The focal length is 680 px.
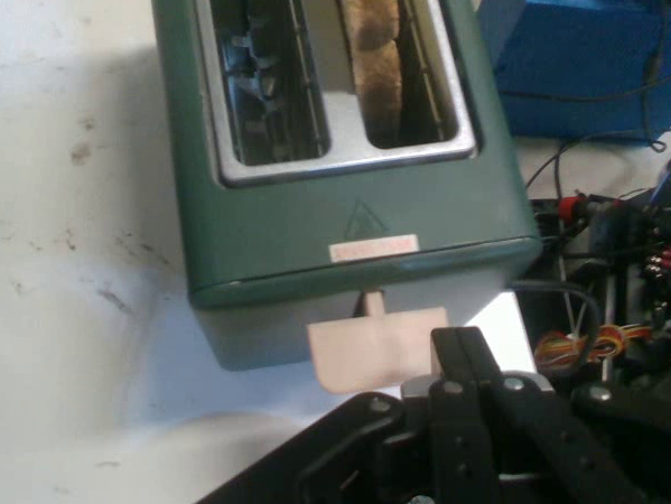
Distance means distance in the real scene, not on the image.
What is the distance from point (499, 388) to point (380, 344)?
3.98 inches

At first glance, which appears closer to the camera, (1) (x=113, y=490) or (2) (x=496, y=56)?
(1) (x=113, y=490)

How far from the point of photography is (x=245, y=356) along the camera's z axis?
0.322m

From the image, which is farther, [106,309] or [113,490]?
[106,309]

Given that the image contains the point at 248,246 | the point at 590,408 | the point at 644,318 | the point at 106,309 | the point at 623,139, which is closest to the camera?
the point at 590,408

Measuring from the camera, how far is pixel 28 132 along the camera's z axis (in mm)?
411

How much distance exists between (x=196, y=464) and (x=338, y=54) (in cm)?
22.3

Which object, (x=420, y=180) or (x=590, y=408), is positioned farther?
(x=420, y=180)

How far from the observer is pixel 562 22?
809mm

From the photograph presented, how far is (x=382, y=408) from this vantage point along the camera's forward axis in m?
0.135

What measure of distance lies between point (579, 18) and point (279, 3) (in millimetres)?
592

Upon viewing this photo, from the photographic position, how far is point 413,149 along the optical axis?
245 millimetres

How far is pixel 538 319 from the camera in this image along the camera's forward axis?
726 millimetres

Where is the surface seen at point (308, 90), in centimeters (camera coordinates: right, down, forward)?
(-1.1, -6.4, 27.0)

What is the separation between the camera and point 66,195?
400 mm

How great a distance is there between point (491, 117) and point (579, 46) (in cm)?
67.4

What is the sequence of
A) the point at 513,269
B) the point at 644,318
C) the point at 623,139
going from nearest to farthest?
the point at 513,269 < the point at 644,318 < the point at 623,139

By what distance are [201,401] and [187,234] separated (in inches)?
6.32

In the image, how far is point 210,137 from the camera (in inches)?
9.50

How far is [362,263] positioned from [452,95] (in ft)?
0.248

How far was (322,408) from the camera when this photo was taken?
36.9 cm

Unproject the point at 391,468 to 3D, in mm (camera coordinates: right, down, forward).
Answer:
(11, 42, 131)

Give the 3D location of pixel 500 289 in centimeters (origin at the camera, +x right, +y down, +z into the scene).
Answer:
(6.8, 1.6, 28.0)
